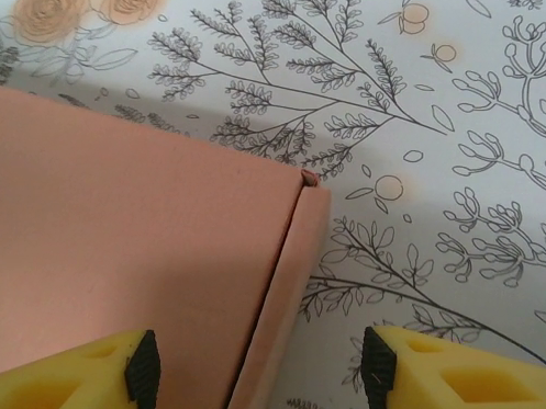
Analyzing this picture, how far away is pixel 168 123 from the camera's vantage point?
0.165 m

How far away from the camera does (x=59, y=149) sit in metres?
0.123

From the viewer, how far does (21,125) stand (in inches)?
5.00

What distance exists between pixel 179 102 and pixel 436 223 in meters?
0.104

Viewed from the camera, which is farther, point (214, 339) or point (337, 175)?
point (337, 175)

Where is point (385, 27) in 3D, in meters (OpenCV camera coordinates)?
(0.042, -0.067, 0.160)

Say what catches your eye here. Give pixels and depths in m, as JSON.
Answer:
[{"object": "paper box", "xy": [88, 240], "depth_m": 0.115}]

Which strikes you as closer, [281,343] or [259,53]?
[281,343]

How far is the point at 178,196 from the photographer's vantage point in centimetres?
11.5

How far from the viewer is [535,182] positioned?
0.454ft

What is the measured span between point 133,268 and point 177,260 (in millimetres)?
12

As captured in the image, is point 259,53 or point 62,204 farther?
point 259,53

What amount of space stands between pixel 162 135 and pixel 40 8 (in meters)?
0.129

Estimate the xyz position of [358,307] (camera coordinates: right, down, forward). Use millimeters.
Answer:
(27, 32, 138)

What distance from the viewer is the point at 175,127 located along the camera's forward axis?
0.164 m

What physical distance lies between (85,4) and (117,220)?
0.128 metres

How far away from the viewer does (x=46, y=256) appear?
0.116 m

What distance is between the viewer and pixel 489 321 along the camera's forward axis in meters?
0.131
